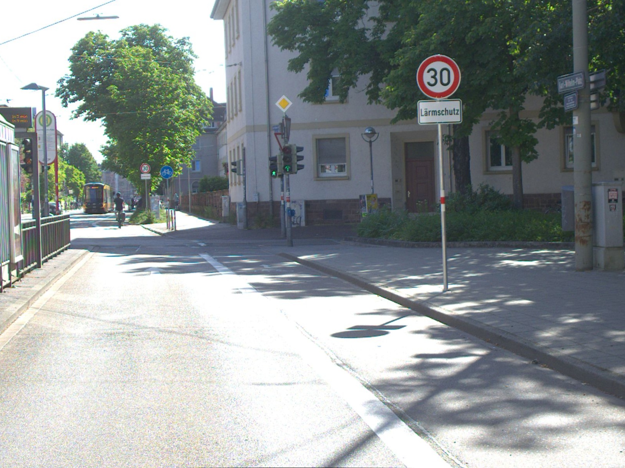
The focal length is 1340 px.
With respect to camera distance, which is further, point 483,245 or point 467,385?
point 483,245

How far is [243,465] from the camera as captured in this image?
743 centimetres

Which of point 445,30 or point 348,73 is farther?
point 348,73

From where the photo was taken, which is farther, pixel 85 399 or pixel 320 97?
pixel 320 97

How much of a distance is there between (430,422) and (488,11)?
2445 centimetres

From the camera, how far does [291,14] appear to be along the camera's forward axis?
46.5 m

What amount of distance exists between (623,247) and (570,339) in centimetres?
806

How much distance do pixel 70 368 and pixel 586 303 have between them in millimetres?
6562

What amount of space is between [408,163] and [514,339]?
3953 cm

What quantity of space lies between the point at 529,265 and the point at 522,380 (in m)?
11.5

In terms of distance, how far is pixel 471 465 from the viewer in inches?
295

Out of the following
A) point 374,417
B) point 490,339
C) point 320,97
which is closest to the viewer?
point 374,417

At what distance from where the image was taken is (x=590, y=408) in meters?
9.30

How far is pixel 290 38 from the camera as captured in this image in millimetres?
46021

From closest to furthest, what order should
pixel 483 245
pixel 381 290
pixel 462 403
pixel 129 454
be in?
pixel 129 454
pixel 462 403
pixel 381 290
pixel 483 245

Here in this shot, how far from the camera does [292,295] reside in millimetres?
19181

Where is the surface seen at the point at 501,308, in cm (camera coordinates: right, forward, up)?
(220, 1566, -86)

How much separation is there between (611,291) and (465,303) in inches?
73.2

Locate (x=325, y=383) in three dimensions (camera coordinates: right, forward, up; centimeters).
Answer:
(10, 1041, -115)

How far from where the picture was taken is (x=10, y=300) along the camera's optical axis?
58.9 feet

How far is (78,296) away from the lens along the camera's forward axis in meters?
19.4

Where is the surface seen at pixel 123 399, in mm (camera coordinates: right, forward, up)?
(-1399, 9863, -1216)

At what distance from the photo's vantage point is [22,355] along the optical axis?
41.0ft
